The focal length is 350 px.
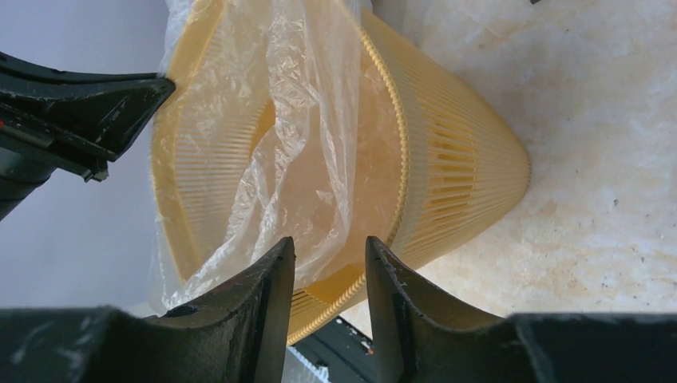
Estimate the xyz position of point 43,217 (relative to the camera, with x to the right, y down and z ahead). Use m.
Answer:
(-0.567, 0.045, 0.654)

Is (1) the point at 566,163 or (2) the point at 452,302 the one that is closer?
(2) the point at 452,302

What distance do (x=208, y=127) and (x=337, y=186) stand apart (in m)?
0.223

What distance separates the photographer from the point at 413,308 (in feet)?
0.247

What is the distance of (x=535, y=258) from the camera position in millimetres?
381

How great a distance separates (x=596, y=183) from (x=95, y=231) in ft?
2.860

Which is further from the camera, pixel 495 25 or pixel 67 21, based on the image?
pixel 67 21

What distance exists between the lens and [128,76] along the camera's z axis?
0.280 meters

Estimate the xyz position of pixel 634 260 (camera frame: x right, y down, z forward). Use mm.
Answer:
(281, 63, 324)

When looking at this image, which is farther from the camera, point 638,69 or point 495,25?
point 495,25

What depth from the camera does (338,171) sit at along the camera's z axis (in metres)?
0.161

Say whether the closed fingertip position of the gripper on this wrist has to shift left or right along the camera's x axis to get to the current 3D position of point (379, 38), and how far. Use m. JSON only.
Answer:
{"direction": "right", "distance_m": 0.024}

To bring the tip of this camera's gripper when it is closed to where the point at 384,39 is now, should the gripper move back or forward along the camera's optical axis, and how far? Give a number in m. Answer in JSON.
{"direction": "forward", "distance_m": 0.023}

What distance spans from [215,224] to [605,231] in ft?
1.274

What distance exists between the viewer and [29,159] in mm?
258

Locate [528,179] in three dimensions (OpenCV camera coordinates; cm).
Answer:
(20.9, -1.6, 37.8)

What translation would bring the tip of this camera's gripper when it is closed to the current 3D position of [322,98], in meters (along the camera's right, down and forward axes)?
(-0.004, -0.065, 0.012)

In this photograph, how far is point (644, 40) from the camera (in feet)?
1.030

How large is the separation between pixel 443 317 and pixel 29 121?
306mm

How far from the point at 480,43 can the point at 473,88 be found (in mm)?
54

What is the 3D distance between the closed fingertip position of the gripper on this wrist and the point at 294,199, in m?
0.036

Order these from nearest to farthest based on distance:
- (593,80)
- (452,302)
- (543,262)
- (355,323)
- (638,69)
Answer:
(452,302)
(638,69)
(593,80)
(543,262)
(355,323)

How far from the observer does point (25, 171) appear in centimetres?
26.5

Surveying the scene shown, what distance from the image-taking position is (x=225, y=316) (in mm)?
67

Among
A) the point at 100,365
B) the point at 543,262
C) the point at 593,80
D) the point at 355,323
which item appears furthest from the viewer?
the point at 355,323

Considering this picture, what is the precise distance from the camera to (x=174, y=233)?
1.030 ft

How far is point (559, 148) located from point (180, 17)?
0.380 metres
